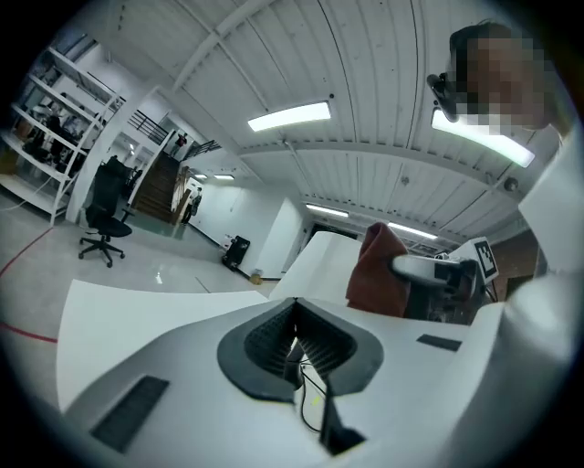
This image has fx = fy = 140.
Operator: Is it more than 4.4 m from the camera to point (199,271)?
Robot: no
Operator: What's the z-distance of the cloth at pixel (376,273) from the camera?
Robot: 0.15 m
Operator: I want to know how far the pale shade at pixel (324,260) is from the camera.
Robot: 0.24 m
